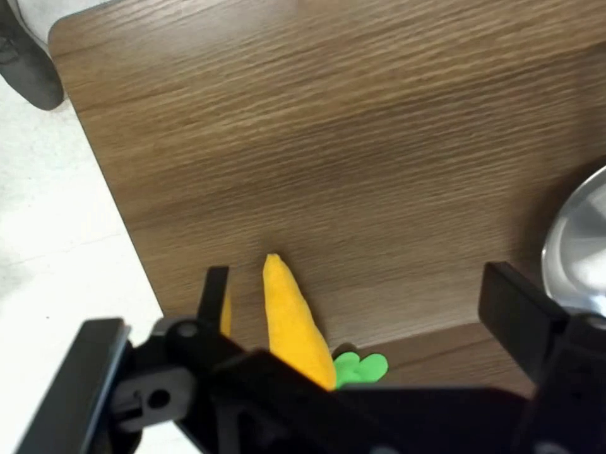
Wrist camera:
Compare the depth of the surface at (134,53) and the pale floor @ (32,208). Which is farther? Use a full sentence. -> Of the surface at (134,53) and the pale floor @ (32,208), the one sitting further away is the pale floor @ (32,208).
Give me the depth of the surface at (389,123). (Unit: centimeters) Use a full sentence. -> The range from the camera to the surface at (389,123) is 29 cm.
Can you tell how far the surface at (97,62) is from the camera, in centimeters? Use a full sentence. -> Measured from the camera, the surface at (97,62) is 28 cm away.
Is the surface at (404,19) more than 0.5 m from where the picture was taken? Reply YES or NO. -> NO
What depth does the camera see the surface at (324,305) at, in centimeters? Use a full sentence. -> In this image, the depth of the surface at (324,305) is roughly 34 cm.
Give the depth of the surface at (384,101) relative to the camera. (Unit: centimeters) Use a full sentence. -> Looking through the camera, the surface at (384,101) is about 29 cm away.
